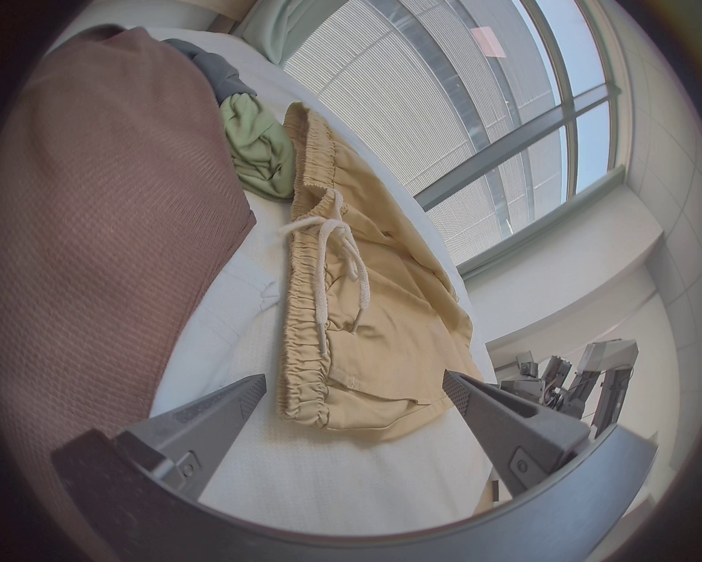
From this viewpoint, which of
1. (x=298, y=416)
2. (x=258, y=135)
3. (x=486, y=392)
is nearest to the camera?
(x=486, y=392)

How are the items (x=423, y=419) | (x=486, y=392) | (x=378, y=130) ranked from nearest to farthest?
(x=486, y=392), (x=423, y=419), (x=378, y=130)

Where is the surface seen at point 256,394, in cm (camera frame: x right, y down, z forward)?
(-4.7, 5.6, 8.0)

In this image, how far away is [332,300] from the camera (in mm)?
142

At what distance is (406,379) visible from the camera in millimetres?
172

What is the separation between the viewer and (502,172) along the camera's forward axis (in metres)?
1.082

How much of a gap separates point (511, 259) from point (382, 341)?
7.272 ft

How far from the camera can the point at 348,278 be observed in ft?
0.530

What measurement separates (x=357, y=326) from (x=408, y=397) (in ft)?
0.294

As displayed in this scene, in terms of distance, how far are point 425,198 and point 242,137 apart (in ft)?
4.695

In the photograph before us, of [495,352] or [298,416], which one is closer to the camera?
[298,416]

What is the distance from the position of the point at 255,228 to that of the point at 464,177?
1.490 m

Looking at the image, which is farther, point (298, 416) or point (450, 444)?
point (450, 444)

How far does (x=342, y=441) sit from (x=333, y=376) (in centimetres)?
4.9

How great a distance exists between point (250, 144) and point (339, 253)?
128mm

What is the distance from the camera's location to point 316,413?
0.300 feet

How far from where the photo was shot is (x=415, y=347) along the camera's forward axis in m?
0.228

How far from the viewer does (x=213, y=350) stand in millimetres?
71

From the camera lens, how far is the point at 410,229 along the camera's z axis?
0.666ft

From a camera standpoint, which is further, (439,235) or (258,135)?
(439,235)

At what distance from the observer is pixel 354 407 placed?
10.8 centimetres

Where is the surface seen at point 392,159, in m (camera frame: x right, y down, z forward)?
(0.287, -0.834, 1.131)

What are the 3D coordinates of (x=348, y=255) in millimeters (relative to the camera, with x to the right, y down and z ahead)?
(-2, -22, 159)
